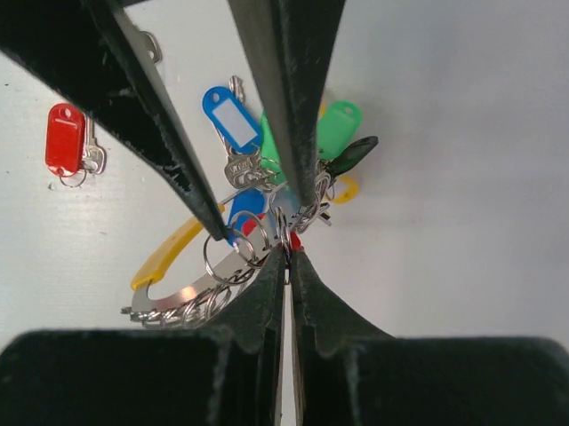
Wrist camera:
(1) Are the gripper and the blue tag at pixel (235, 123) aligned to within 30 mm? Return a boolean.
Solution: False
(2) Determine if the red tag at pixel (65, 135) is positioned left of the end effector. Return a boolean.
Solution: True
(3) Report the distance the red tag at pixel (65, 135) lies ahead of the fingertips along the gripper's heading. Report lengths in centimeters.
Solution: 11.6 cm
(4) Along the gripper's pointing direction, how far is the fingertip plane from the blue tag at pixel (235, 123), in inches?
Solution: 4.9 in
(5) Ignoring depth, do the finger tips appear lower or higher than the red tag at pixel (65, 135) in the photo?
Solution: Lower
